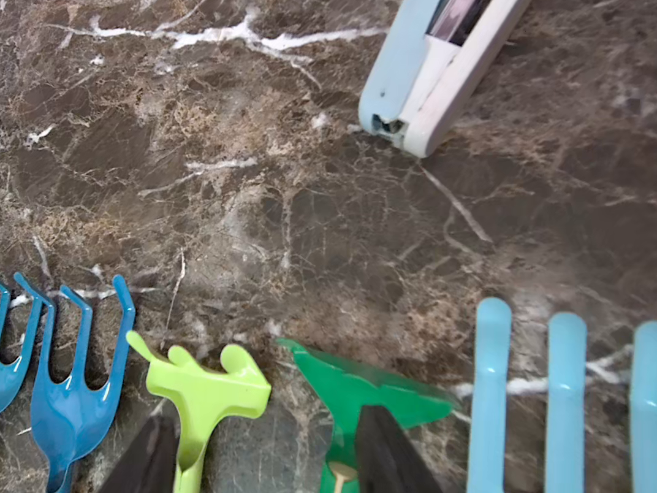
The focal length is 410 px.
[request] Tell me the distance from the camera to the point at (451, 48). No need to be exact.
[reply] 19 cm
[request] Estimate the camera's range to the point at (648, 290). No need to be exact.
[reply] 19 cm
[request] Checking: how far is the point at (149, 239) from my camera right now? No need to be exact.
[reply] 24 cm
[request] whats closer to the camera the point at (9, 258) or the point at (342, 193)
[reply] the point at (342, 193)
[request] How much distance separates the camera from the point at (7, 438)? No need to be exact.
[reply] 25 cm
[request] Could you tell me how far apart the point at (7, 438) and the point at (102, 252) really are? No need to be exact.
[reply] 13 cm
